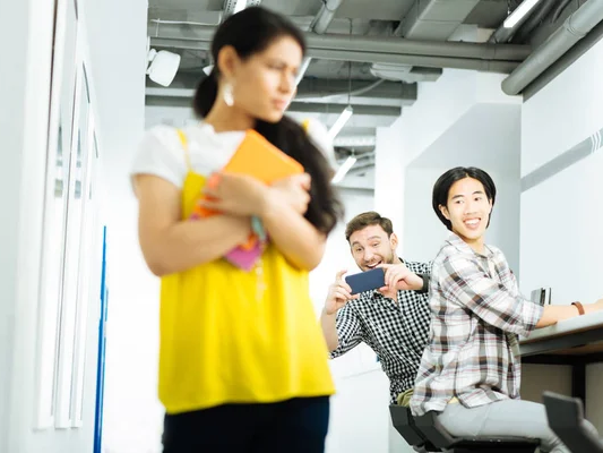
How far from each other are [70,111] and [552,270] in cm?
485

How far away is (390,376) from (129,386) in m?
2.31

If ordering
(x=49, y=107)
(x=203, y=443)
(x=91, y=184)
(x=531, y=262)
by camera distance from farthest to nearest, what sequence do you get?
(x=531, y=262) → (x=91, y=184) → (x=49, y=107) → (x=203, y=443)

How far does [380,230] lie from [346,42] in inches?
179

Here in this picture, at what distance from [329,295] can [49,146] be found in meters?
0.87

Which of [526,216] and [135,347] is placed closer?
[135,347]

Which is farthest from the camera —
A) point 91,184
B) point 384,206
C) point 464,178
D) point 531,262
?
point 384,206

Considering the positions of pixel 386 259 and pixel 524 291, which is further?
pixel 524 291

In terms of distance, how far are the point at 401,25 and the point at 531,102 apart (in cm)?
128

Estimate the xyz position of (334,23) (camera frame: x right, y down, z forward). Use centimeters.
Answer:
(30, -187, 922)

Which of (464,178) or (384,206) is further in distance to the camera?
(384,206)

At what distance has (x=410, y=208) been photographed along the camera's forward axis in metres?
10.2

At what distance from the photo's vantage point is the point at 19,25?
2.18m

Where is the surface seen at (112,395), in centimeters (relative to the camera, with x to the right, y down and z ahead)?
(-106, 95, 562)

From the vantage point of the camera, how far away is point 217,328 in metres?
1.44

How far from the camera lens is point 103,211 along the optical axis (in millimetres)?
6340

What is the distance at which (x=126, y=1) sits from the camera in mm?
5054

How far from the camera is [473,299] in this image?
2.78 meters

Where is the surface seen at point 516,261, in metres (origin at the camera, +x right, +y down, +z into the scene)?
(2.09, 0.34, 9.71)

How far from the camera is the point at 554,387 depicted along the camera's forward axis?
4374 millimetres

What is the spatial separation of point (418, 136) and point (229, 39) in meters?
8.63

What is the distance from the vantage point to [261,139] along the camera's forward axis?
4.84ft

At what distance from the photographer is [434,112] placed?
31.3ft
